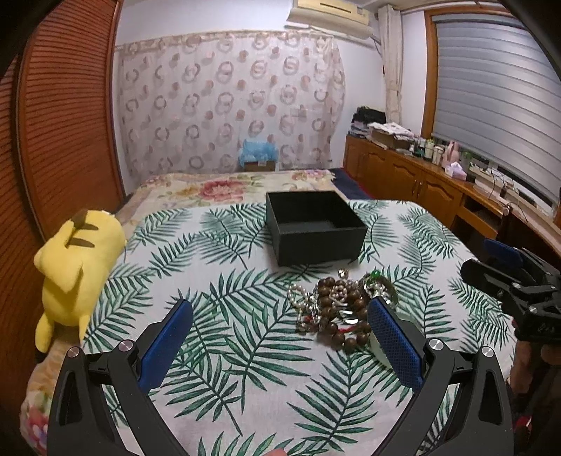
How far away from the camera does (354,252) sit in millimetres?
309

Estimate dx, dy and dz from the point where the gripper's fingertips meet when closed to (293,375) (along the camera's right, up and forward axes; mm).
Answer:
(13, -94, 45)

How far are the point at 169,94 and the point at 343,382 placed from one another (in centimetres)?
228.7

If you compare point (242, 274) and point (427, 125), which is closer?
point (242, 274)

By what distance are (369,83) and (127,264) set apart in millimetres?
2634

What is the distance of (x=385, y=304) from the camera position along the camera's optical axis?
0.096 meters

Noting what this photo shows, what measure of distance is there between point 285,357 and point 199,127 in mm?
2131

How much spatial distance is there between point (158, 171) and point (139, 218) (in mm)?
1366

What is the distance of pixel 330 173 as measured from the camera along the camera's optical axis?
152.5cm

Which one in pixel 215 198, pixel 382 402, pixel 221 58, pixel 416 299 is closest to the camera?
pixel 382 402

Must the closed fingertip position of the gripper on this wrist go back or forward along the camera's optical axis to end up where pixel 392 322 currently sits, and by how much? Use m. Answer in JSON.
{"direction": "back", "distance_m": 0.047}

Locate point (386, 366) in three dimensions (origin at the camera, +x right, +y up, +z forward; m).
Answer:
(0.111, -0.132, 0.176)

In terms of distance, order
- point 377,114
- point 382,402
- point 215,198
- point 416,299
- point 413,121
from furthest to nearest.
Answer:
1. point 377,114
2. point 413,121
3. point 215,198
4. point 416,299
5. point 382,402

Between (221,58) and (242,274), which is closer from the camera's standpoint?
(242,274)

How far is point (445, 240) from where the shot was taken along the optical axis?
37.3 cm

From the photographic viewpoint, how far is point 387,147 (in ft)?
5.218

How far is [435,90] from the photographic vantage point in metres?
1.233

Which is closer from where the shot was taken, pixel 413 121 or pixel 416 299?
pixel 416 299

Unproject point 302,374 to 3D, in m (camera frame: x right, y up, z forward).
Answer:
(0.021, -0.129, 0.177)

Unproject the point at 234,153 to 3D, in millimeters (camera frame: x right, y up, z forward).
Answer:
(-467, 859, 2020)

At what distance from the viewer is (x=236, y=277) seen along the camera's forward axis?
27.9 cm

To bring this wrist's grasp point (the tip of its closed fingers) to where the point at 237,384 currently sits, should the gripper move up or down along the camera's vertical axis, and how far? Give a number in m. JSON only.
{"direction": "down", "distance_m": 0.100}

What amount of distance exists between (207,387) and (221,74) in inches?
87.48

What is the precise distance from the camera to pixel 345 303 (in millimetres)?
232

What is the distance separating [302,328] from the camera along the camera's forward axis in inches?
8.49

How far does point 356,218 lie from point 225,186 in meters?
1.085

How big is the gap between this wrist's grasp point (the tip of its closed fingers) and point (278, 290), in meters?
0.138
